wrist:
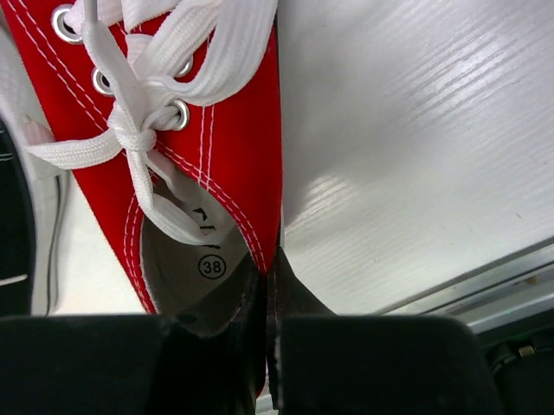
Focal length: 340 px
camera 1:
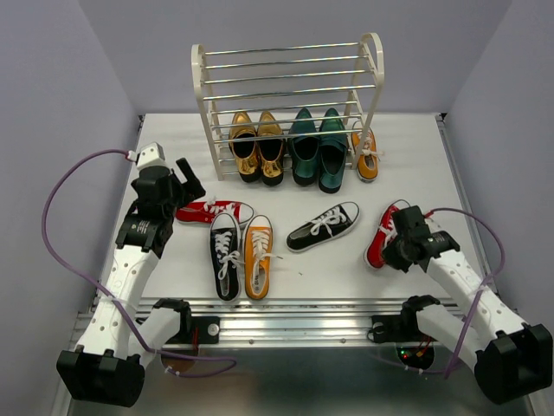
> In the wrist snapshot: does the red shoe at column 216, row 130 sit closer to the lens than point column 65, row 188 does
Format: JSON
{"estimate": true}
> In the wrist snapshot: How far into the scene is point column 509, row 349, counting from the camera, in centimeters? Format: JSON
{"estimate_cm": 19.4}
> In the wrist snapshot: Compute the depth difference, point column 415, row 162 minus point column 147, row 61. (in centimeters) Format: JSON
{"estimate_cm": 6.1}
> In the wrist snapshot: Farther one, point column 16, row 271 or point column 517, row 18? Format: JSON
{"estimate": "point column 16, row 271"}
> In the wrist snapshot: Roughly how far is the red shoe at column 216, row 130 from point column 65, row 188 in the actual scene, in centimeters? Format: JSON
{"estimate_cm": 15.4}
